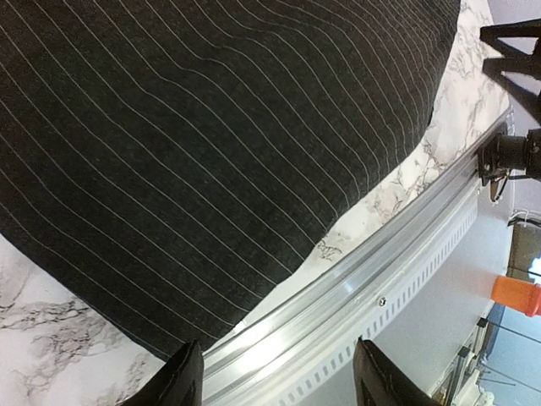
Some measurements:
The spot at (452, 172) sits 32 centimetres from the camera.
The spot at (133, 53) has a depth from the camera of 12 centimetres.
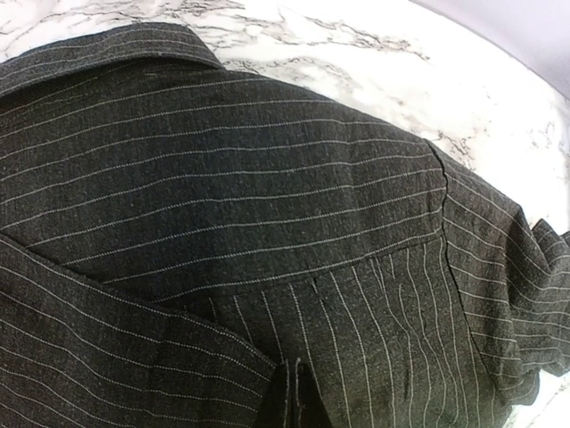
The spot at (510, 120) sits 21 centimetres from the camera.
The spot at (402, 353) has a depth from the camera of 14 centimetres.
